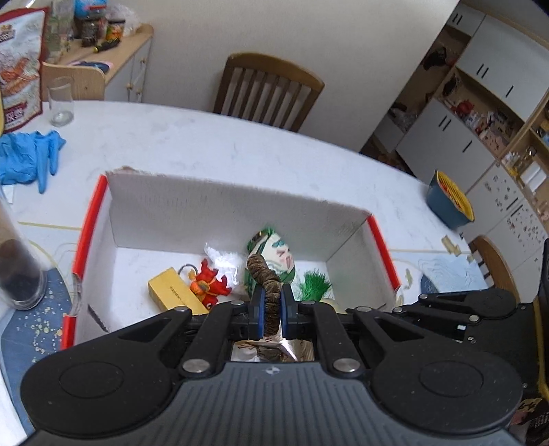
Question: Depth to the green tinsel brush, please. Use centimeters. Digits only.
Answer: 31.9

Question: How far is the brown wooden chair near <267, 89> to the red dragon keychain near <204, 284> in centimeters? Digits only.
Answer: 105.3

